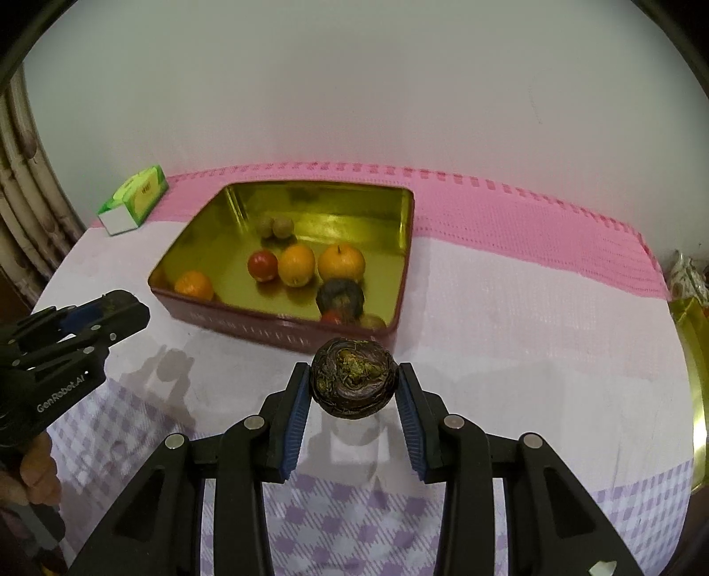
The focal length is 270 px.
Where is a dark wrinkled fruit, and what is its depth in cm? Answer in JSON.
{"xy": [353, 375], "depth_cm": 10.3}
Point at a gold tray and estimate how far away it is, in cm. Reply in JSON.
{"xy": [368, 216], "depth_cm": 30.4}
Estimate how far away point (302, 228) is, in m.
0.30
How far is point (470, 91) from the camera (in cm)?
25.5
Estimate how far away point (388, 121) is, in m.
0.32
